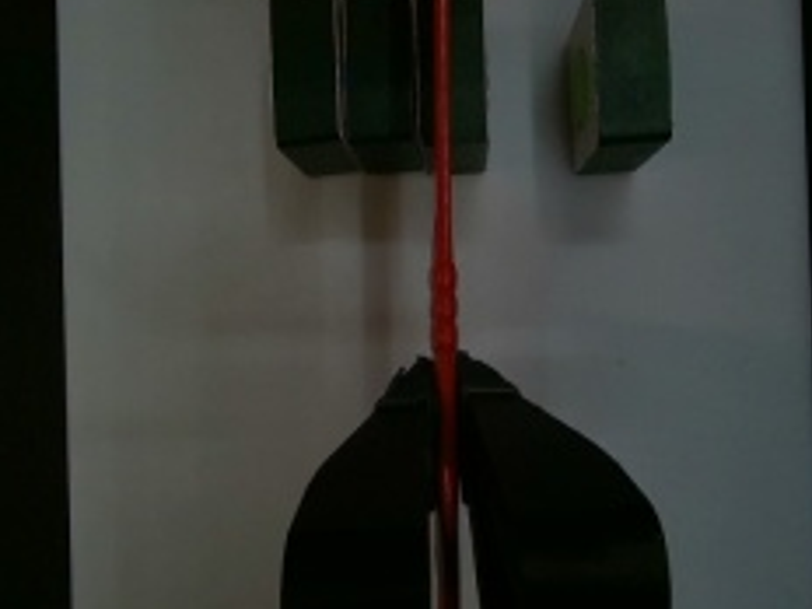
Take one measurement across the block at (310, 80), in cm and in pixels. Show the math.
Actual size ≈ 2.0 cm
Edge pixels: (274, 84), (340, 77)
Apparent size = √((340 - 274)² + (84 - 77)²) = 66 px
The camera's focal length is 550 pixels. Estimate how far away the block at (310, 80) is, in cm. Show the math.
Distance from the camera = focal length × actual size / apparent size = 550 × 2.0 / 66 = 16.7 cm
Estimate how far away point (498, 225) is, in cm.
19.6
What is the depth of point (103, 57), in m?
0.209
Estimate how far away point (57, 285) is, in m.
0.211
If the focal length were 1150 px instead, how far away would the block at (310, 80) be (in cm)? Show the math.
Distance from the camera = focal length × actual size / apparent size = 1150 × 2.0 / 66 = 34.8 cm
